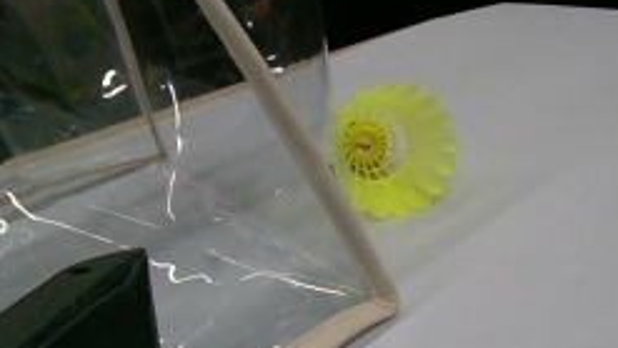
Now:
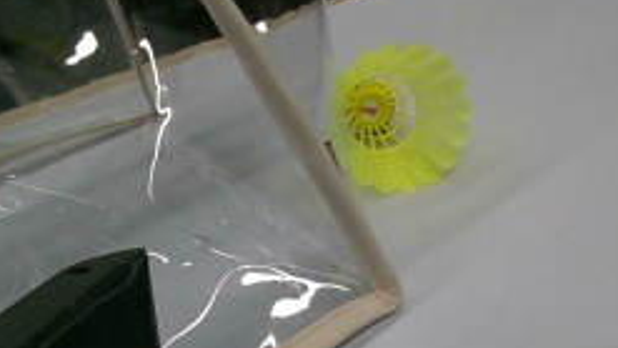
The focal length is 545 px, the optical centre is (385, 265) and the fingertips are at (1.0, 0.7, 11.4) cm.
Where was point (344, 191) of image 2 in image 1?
[345, 205]
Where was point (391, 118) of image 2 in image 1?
[383, 153]
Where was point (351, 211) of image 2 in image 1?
[352, 224]
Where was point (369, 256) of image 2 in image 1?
[368, 266]
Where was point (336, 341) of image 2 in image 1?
[339, 343]
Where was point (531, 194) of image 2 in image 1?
[515, 215]
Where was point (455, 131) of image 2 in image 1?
[443, 161]
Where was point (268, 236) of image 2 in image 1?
[271, 257]
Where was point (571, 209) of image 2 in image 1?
[554, 227]
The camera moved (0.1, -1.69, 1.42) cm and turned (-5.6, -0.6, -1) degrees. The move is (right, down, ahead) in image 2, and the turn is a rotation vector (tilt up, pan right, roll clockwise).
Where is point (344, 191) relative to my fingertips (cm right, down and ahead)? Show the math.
Same point in image 1: (345, 205)
Lens distortion: small
Without the rotation = (345, 205) rotated by (5.6, 0.6, 1) degrees = (352, 150)
Shift in y = 150 − 191 = -41 px
Pixels from centre = 150 − 265 = -115 px
Depth = (focal length × move down − pixels from centre × move ahead) / shift = (545 × (-1.69) − (-115) × 1.42) / (-41) = (-921.05 − (-163.3)) / (-41) = -757.75 / (-41) = 18.5 cm
Right of the camera = (x − centre x) × depth / focal length = (344 − 385) × 18.5 / 545 = -1.4 cm
Down from the camera = (y − centre y) × depth / focal length = (191 − 265) × 18.5 / 545 = -2.5 cm
From the fingertips = (right, down, depth) − fingertips = (-1.4, -2.5, 18.5) − (1.0, 0.7, 11.4) = (-2.4, -3.2, 7.1) cm
Between the fingers? no
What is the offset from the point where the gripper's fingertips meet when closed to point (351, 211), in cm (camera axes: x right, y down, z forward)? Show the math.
Same point in image 1: (352, 224)
Lens distortion: small
Without the rotation = (352, 224) rotated by (5.6, 0.6, 1) degrees = (359, 169)
Shift in y = 169 − 211 = -42 px
Pixels from centre = 169 − 265 = -96 px
Depth = (focal length × move down − pixels from centre × move ahead) / shift = (545 × (-1.69) − (-96) × 1.42) / (-42) = (-921.05 − (-136.32)) / (-42) = -784.73 / (-42) = 18.7 cm
Right of the camera = (x − centre x) × depth / focal length = (351 − 385) × 18.7 / 545 = -1.2 cm
Down from the camera = (y − centre y) × depth / focal length = (211 − 265) × 18.7 / 545 = -1.9 cm
From the fingertips = (right, down, depth) − fingertips = (-1.2, -1.9, 18.7) − (1.0, 0.7, 11.4) = (-2.2, -2.6, 7.3) cm
Between the fingers? no
